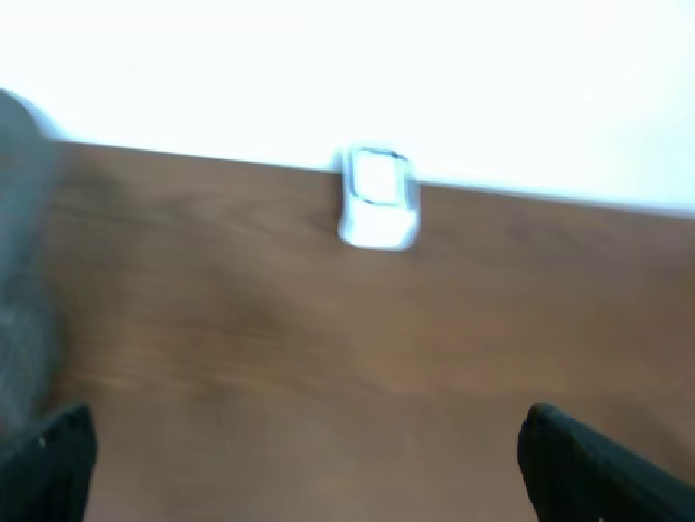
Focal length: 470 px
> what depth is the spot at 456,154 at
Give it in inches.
Approx. 28.8 in
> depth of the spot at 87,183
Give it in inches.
Approx. 23.6 in
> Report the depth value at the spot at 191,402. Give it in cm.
Approx. 48.4 cm
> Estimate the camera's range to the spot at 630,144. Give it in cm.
Approx. 76.4 cm
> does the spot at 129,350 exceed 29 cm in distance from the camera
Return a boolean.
True
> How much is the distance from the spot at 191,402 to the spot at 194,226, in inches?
Approx. 9.2 in
